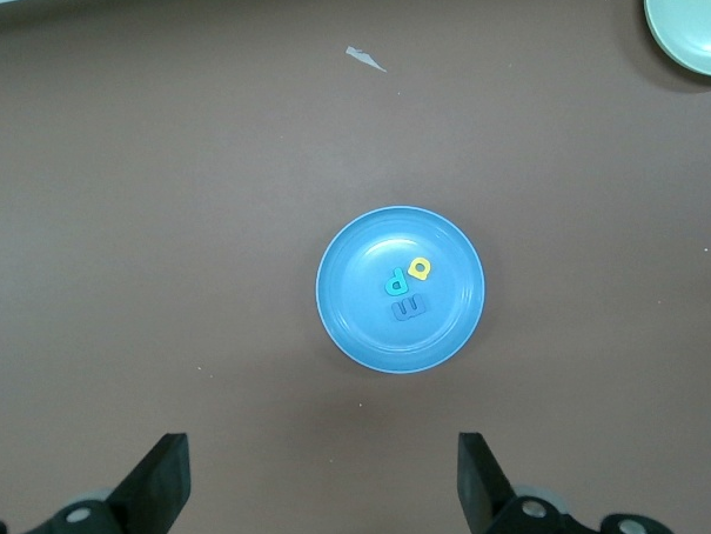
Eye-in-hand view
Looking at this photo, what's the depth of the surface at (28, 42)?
54.9 cm
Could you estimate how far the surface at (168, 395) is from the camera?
56.7 cm
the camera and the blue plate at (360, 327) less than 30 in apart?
yes
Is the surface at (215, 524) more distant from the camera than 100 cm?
no
